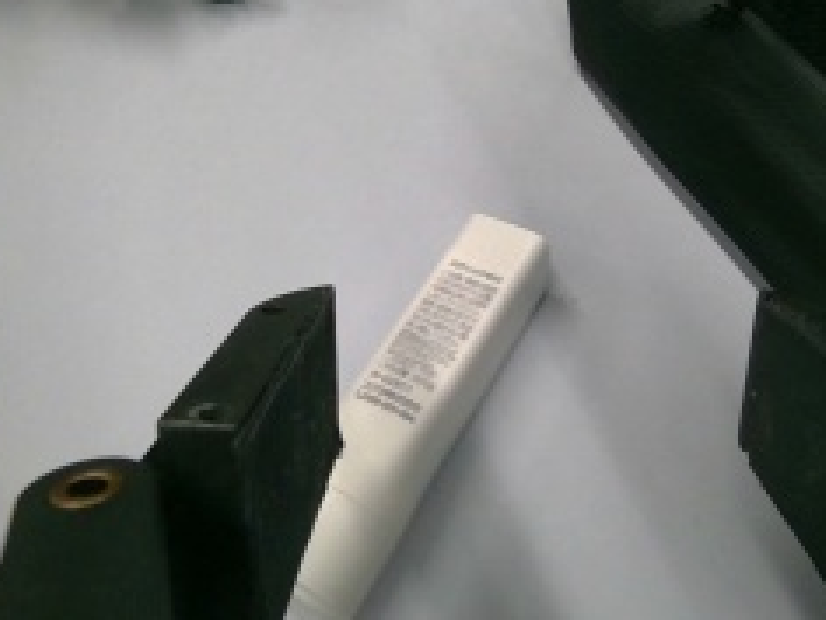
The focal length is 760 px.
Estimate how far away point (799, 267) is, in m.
0.179
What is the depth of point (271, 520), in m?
0.076
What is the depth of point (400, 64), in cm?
23.6
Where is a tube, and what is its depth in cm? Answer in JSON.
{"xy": [435, 390], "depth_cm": 14.5}
